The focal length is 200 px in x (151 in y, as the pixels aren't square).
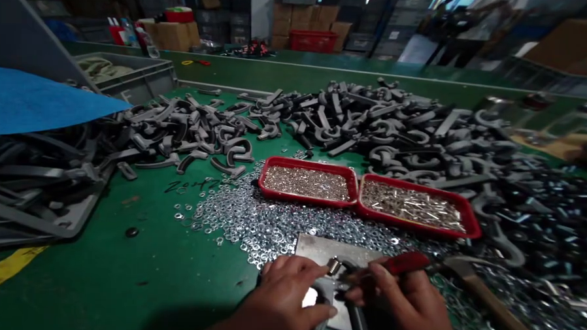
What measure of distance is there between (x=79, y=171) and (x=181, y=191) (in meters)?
0.19

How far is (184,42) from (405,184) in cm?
186.7

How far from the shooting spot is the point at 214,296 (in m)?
0.29

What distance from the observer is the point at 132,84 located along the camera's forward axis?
2.173ft

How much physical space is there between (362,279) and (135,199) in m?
0.46

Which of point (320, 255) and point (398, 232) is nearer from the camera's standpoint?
point (320, 255)

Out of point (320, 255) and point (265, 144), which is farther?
point (265, 144)

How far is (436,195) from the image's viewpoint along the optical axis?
47.4cm

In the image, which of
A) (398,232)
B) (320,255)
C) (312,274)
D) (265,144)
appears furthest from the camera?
(265,144)

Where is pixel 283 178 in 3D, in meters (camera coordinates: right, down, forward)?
(-0.026, 0.039, 0.463)

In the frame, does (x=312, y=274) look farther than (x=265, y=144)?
No

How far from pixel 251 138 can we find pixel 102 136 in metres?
0.38

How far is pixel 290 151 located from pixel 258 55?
131.1 cm

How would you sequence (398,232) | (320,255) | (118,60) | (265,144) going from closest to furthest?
(320,255), (398,232), (265,144), (118,60)

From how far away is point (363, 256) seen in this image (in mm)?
381

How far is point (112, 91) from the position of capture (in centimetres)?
61.0

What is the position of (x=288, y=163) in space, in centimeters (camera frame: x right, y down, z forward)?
(-1.6, -0.6, 47.2)

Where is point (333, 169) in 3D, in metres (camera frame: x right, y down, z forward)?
(0.086, 0.014, 0.486)

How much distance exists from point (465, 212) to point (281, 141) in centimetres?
46.9

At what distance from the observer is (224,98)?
84.1cm

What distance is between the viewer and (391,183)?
1.552 feet

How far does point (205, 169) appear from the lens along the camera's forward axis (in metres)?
0.49

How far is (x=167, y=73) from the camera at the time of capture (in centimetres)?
80.6
